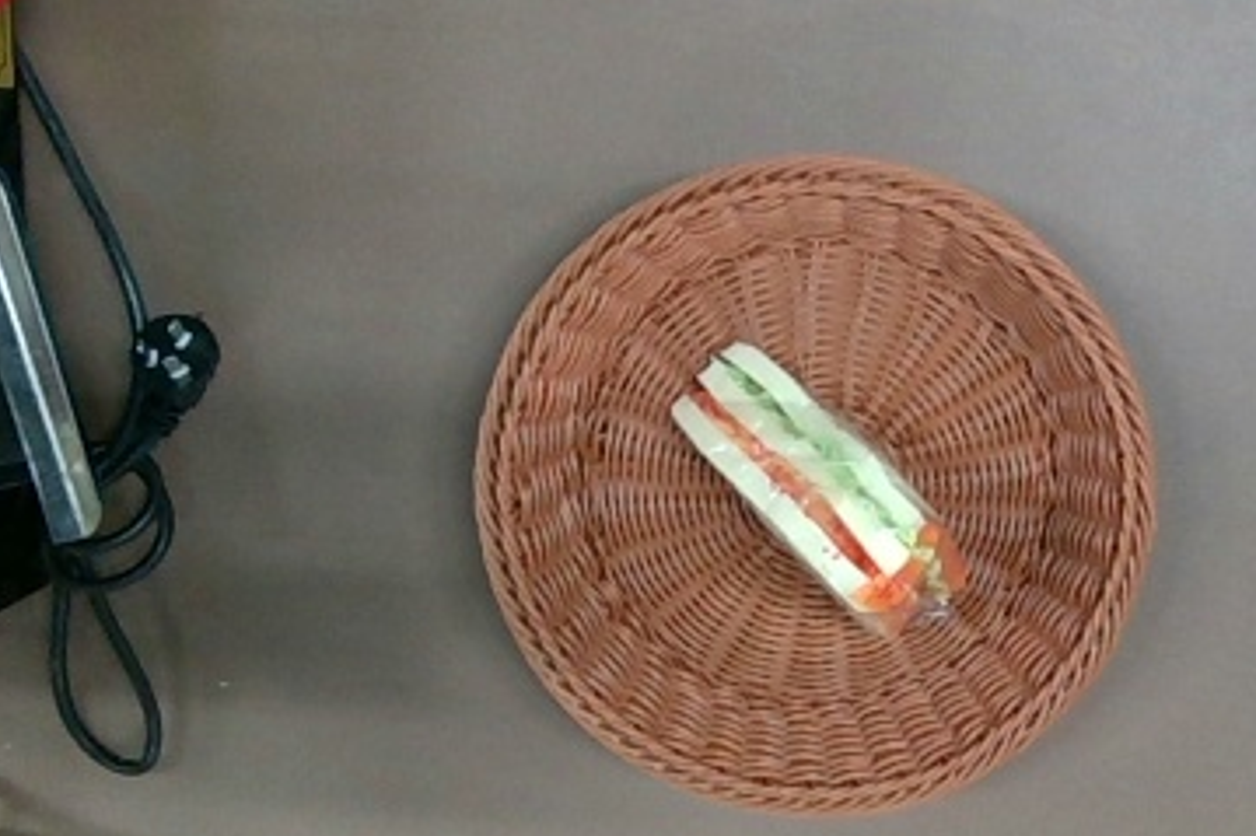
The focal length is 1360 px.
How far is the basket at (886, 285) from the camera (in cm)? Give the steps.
Physical size ≈ 29.2 cm
Opposite edges: (477, 486), (1152, 486)
Size in the image = 1152 - 477 = 675 px
Depth = focal length · physical size / size in the image = 1360 · 29.2 / 675 = 58.8 cm
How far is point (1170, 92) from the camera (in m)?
0.60
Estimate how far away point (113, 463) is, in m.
0.62
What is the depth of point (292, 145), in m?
0.61
